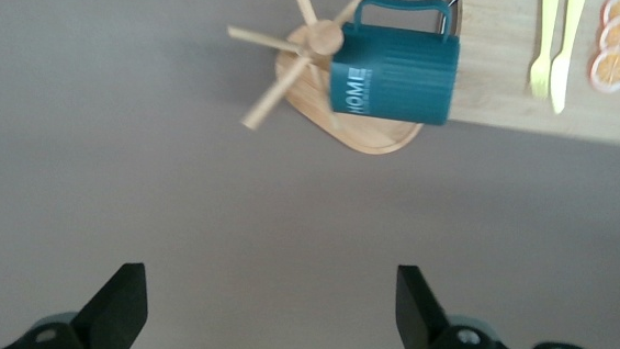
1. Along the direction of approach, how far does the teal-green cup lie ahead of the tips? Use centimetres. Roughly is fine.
roughly 17 cm
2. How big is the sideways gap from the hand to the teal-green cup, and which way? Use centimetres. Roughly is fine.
right 8 cm
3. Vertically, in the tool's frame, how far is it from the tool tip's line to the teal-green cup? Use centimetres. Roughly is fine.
up 9 cm
